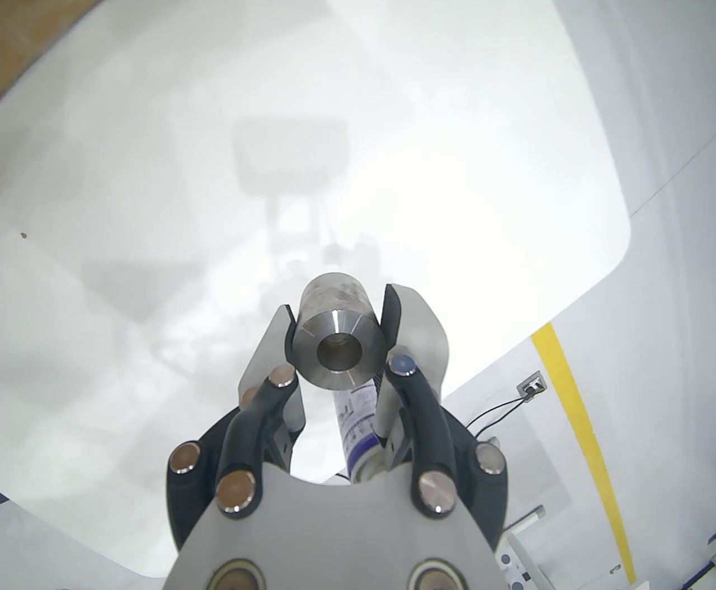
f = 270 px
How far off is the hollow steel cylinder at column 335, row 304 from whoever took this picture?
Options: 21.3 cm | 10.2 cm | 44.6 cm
10.2 cm
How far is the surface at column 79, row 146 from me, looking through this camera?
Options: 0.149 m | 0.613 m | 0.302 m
0.149 m
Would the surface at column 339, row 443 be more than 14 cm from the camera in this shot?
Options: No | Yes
Yes
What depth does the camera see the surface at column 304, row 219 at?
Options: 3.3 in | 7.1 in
7.1 in
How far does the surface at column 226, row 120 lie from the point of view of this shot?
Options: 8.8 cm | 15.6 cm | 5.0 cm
15.6 cm
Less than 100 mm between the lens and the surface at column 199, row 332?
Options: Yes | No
No
